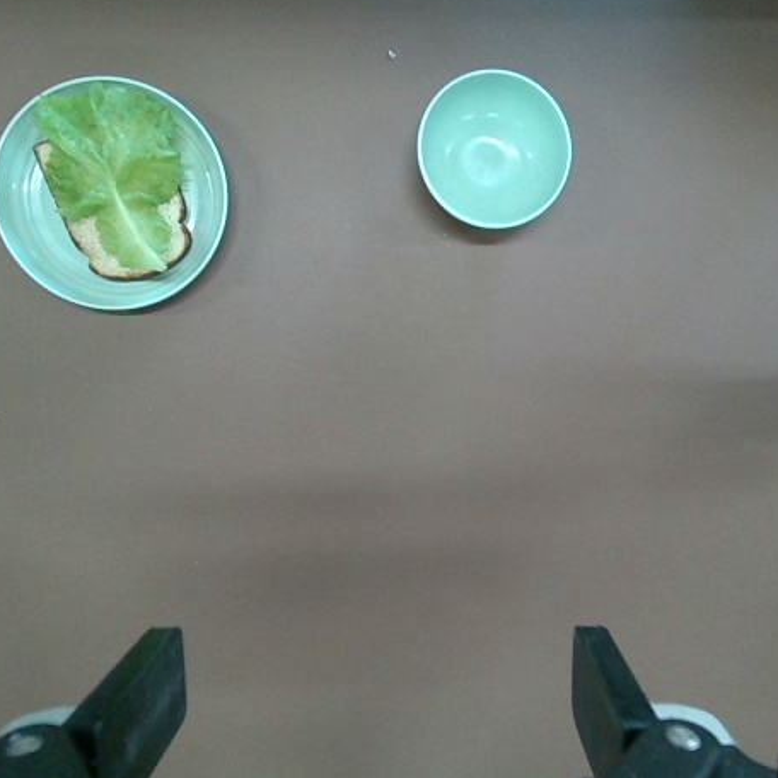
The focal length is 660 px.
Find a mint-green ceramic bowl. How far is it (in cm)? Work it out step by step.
Location: (493, 140)
Opposite edges: (494, 70), (494, 227)
Span in the image = 227 - 70 = 157 px
Physical span: about 13.3 cm
Depth = focal length * physical span / span in the image = 660 * 13.3 / 157 = 55.9 cm
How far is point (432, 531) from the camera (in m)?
0.643
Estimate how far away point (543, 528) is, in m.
0.653
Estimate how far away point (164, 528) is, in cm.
62.1
